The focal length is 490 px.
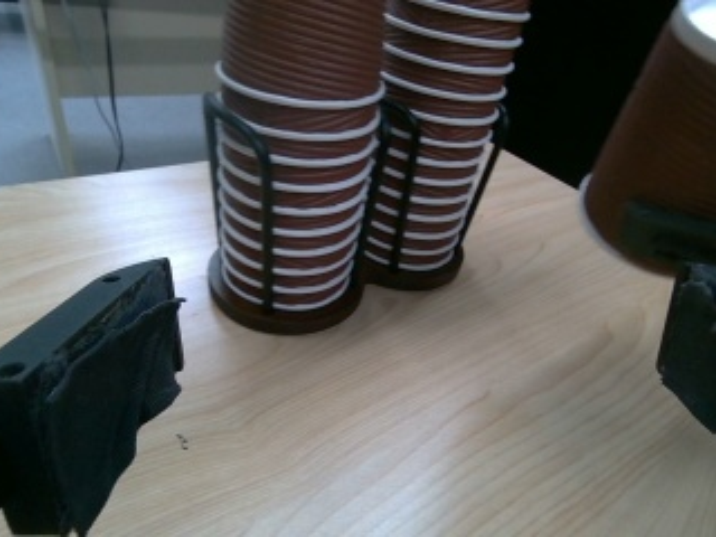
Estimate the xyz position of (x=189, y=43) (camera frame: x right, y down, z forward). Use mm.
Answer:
(-502, -671, 1453)

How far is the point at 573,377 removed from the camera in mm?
313

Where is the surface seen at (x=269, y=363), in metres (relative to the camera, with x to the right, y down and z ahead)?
(-0.051, 0.056, 0.285)

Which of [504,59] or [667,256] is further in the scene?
[504,59]

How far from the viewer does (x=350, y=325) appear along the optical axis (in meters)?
0.321

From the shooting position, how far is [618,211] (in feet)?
0.740

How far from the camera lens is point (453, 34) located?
271mm

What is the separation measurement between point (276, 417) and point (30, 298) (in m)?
0.173

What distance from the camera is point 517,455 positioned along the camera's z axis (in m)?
0.258

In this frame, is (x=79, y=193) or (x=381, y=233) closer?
(x=381, y=233)

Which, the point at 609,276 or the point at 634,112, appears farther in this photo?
the point at 609,276

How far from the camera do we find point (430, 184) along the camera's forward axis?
1.045ft

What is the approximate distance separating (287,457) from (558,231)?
0.355 meters

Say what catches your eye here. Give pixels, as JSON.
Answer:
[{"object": "black wire holder", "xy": [242, 213]}]

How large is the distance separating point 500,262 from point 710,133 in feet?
0.758

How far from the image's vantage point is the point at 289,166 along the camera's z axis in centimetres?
24.5

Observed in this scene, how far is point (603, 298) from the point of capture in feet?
1.285

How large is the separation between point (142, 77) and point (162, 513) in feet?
4.935
